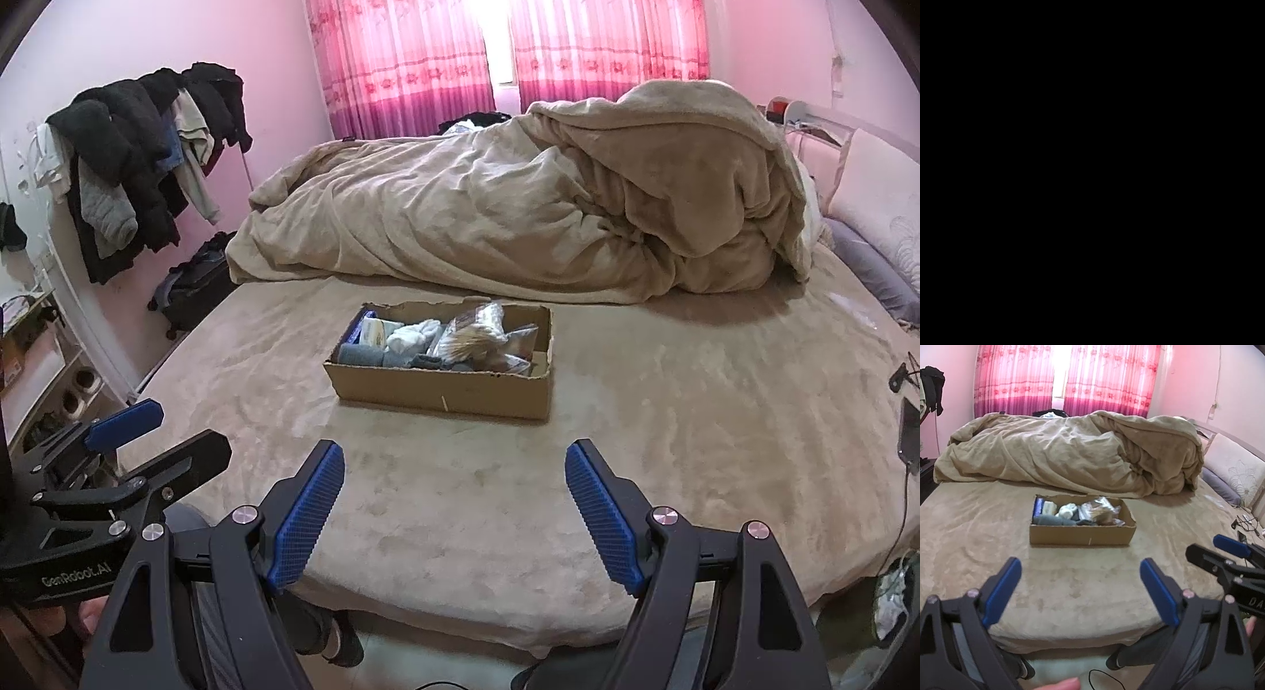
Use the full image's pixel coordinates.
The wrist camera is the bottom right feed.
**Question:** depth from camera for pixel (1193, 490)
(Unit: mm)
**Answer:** 877 mm

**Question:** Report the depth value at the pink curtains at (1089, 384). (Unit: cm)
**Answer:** 203.9 cm

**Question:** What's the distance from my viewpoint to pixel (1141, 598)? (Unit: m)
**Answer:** 0.326 m

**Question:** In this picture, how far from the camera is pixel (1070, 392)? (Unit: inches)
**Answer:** 81.6 in

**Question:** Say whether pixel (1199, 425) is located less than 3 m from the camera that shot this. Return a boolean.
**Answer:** True

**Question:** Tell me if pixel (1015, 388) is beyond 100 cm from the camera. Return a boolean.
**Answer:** True

